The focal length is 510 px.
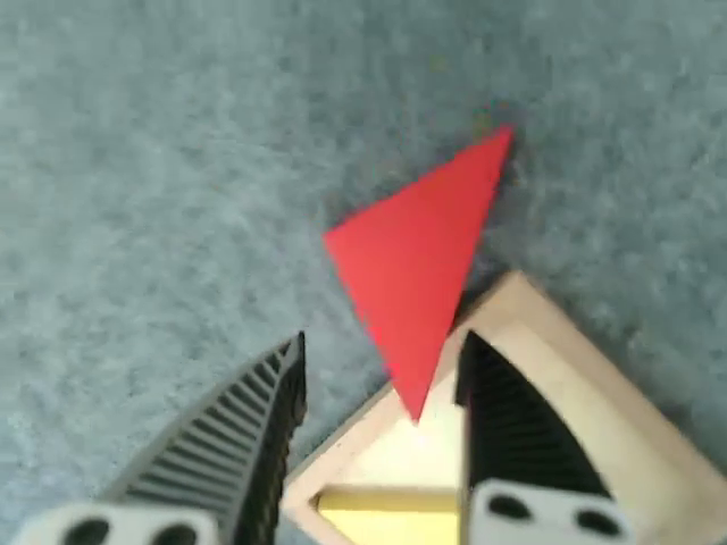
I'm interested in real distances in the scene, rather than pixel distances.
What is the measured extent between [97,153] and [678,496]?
0.779 feet

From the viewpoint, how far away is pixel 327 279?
0.175 meters

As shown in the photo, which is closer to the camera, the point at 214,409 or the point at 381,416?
the point at 214,409

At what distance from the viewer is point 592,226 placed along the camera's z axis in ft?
0.538

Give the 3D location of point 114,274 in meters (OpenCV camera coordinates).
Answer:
(-0.086, 0.000, 0.179)

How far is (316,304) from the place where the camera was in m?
0.177

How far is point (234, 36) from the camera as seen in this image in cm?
15.8

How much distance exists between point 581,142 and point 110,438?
197 millimetres

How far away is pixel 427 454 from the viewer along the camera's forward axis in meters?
0.190

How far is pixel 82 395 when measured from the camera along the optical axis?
19.2 cm

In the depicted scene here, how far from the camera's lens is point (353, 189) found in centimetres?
16.6

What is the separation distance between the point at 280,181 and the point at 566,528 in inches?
5.09

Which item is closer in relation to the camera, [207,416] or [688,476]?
[207,416]

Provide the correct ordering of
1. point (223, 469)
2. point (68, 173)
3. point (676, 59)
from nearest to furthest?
point (223, 469), point (676, 59), point (68, 173)

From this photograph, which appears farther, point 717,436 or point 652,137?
point 717,436

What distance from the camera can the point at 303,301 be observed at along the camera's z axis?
0.177 metres

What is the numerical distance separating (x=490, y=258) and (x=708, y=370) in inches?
3.33

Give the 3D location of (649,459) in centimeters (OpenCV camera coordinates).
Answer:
(10.3, 6.6, 18.5)

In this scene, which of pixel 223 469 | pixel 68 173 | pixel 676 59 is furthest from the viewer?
pixel 68 173

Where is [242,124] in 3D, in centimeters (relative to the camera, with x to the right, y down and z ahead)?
(-3.8, -4.8, 16.4)

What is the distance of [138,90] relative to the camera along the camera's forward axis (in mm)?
164

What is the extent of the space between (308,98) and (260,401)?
100 millimetres

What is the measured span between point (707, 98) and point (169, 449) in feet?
0.560
